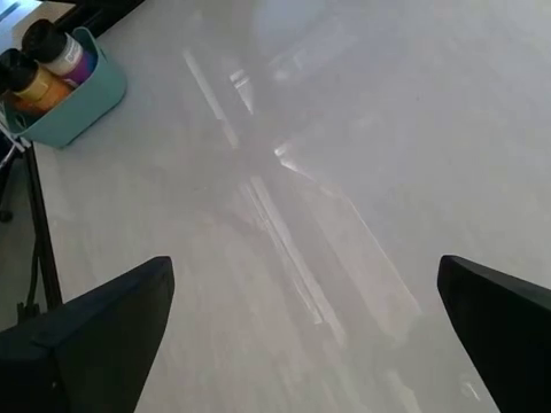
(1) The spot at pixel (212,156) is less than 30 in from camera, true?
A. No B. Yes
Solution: B
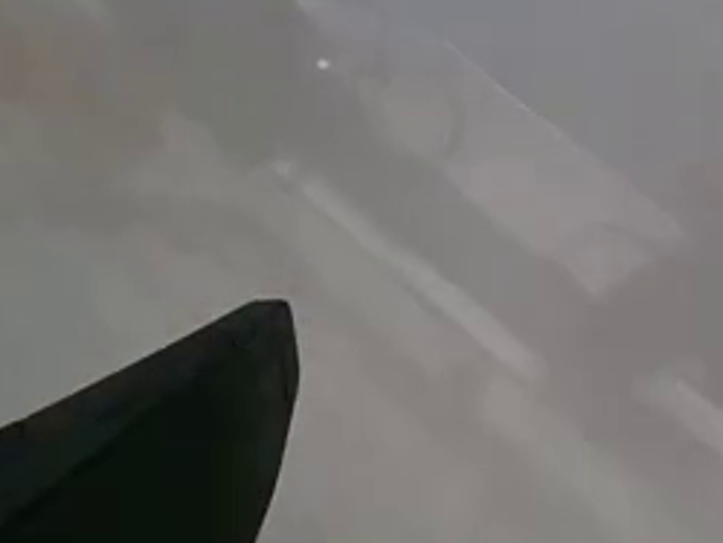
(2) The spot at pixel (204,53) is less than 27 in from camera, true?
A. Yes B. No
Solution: A
